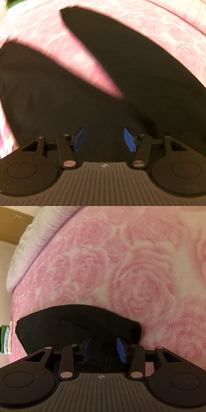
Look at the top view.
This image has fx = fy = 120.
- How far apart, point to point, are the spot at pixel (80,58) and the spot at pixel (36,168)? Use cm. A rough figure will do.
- 29 cm
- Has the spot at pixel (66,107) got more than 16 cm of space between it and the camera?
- yes
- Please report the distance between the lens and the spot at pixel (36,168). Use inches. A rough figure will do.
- 2 in
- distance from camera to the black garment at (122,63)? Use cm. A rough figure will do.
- 27 cm
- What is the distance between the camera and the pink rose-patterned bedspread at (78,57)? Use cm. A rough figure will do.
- 30 cm
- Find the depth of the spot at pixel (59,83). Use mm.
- 255 mm
